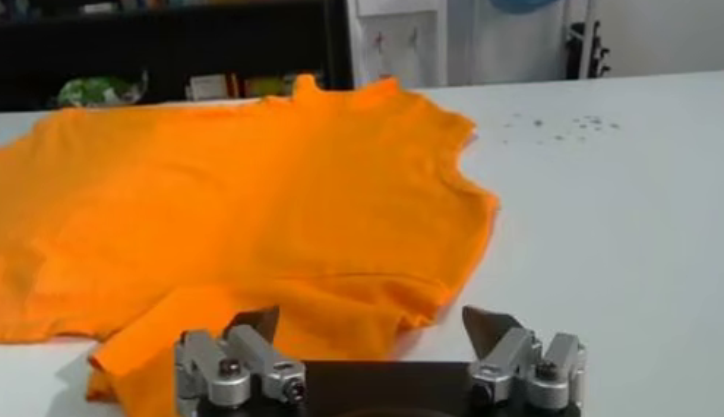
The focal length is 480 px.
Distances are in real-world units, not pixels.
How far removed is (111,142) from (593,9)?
1414mm

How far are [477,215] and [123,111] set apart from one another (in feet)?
1.788

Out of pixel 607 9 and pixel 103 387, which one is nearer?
pixel 103 387

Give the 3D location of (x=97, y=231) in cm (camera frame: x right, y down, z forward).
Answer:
(-20.3, 1.8, 36.1)

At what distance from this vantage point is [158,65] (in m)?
1.944

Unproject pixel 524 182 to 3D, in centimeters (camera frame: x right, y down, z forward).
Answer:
(12.9, -2.1, 38.3)

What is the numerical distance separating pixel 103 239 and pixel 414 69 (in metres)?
1.341

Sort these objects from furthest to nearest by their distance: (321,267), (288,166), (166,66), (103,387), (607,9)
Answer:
(166,66) > (607,9) > (288,166) > (321,267) > (103,387)

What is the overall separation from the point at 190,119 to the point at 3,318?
0.376 metres

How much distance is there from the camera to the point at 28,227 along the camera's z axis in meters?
0.376

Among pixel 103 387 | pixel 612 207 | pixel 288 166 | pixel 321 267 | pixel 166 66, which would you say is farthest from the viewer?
pixel 166 66

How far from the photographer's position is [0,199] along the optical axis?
428 millimetres

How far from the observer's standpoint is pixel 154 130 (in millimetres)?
576

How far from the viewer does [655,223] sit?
31.7cm

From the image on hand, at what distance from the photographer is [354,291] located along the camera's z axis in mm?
264

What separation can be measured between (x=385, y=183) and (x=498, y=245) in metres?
0.118

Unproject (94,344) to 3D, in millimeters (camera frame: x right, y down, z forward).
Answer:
(-146, 74, 257)

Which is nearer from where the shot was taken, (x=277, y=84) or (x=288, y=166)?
(x=288, y=166)

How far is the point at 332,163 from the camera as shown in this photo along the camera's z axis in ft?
1.456

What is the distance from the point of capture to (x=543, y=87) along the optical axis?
1.965 feet

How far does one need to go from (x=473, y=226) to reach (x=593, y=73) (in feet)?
5.316

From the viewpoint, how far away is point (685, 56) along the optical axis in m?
1.805

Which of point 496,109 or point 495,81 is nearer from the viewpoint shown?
point 496,109
